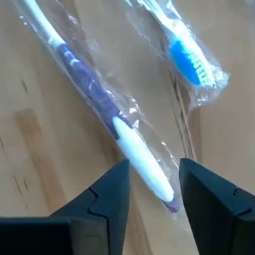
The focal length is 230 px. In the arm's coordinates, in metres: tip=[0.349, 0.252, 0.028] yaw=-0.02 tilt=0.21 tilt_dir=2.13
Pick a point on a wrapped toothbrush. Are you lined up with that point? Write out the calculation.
Wrapped toothbrush: pixel (97, 100)
Spot straight below the gripper: (159, 149)
Error right in the picture ≈ -0.037 m
Error up in the picture ≈ 0.029 m
Picture right, in the arm's axes = (cos(yaw), sin(yaw)) = (cos(-0.02), sin(-0.02)) = (1.000, -0.020)
Picture up, in the arm's axes = (-sin(yaw), cos(yaw)) = (0.020, 1.000)
Move = error right · picture right + error up · picture up = -0.037 · (1.000, -0.020) + 0.029 · (0.020, 1.000) = (-0.036, 0.030) m
Goal = tip + move = (0.349, 0.252) + (-0.036, 0.030) = (0.313, 0.282) m
Length of the move = √((-0.036)² + 0.030²) = 0.047 m
Lined up (within 0.02 m)? 0.047 ≥ 0.02, so no
